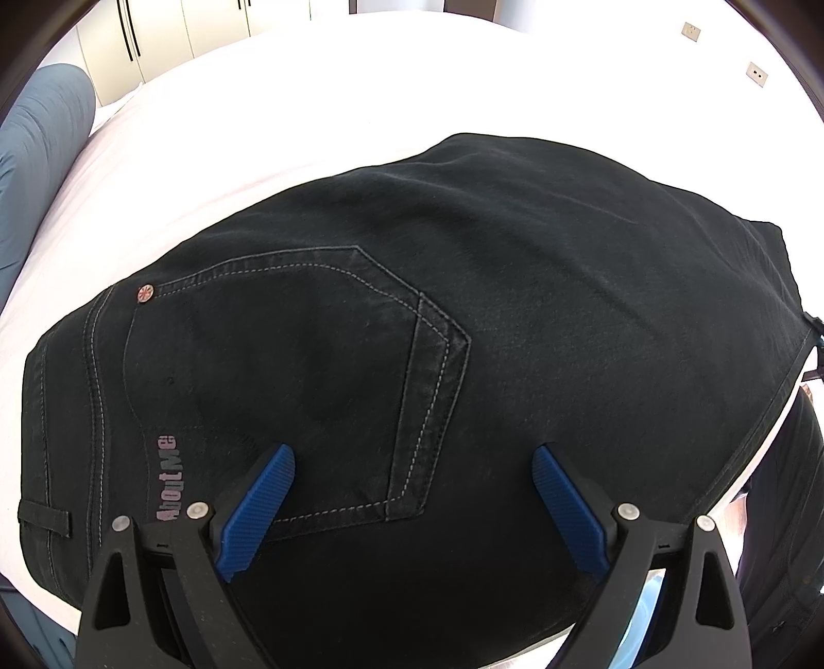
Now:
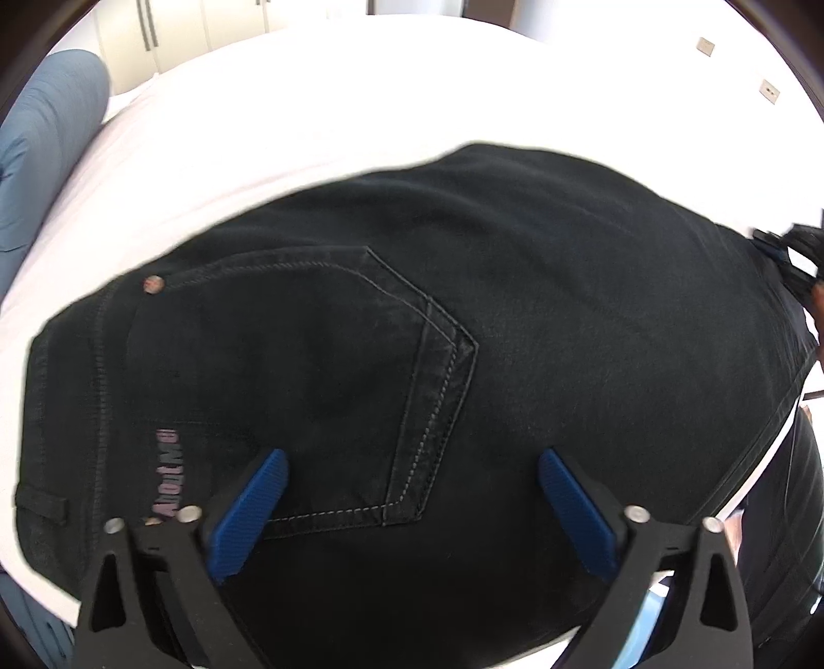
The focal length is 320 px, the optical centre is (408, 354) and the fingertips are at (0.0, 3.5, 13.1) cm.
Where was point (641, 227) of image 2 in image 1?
[633, 212]
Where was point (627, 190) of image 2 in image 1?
[614, 174]
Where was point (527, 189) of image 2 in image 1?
[512, 179]
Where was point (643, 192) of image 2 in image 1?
[632, 176]
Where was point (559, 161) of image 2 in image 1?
[543, 147]
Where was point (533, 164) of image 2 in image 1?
[517, 152]
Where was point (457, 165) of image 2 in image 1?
[442, 158]
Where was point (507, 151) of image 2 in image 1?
[491, 140]
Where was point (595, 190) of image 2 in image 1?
[581, 176]
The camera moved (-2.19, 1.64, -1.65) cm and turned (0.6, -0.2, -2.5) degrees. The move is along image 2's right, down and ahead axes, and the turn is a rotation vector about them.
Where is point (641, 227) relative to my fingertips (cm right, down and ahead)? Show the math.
Same point in image 1: (633, 212)
Lens distortion: too large to triangulate
Estimated depth ≈ 14.0 cm
Right of the camera ≈ 13.8 cm
Down from the camera ≈ -7.5 cm
Offset = (right, down, depth) - fingertips = (13.8, -7.5, 14.0) - (0.0, 3.5, 13.1) = (13.8, -11.0, 0.9) cm
If I closed now, would that point be between the fingertips? no
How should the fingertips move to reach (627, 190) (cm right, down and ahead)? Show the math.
Same point in image 1: (614, 174)
Lens distortion: too large to triangulate
Estimated depth ≈ 14.9 cm
Right of the camera ≈ 14.0 cm
Down from the camera ≈ -10.5 cm
Offset = (right, down, depth) - fingertips = (14.0, -10.5, 14.9) - (0.0, 3.5, 13.1) = (14.0, -14.0, 1.8) cm
If I closed now, would that point be between the fingertips? no
